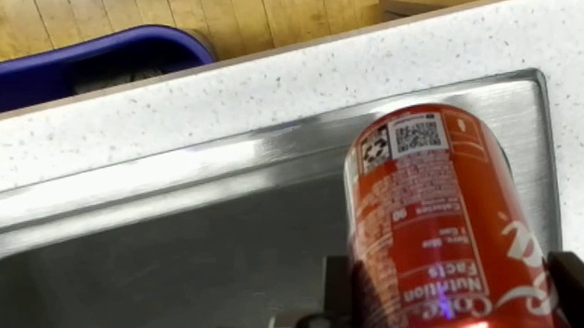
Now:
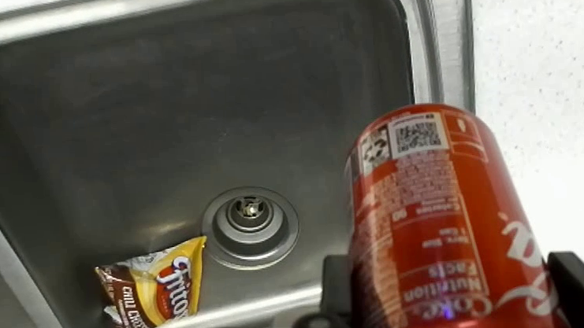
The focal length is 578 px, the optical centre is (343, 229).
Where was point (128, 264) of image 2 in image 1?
out of view
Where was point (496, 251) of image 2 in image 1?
moved
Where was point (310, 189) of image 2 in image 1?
out of view
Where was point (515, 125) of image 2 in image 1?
out of view
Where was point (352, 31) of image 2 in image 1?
hidden
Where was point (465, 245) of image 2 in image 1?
moved
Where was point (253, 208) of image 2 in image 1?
out of view
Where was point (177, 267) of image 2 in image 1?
out of view
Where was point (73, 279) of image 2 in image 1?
out of view
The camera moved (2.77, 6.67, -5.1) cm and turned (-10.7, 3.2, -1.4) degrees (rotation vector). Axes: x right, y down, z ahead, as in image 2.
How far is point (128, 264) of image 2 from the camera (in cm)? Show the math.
In image 1: out of view, so can't triangulate
Depth ≈ 63.1 cm
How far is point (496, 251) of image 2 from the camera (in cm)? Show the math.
In image 1: it moved, so can't triangulate
Depth ≈ 14.1 cm
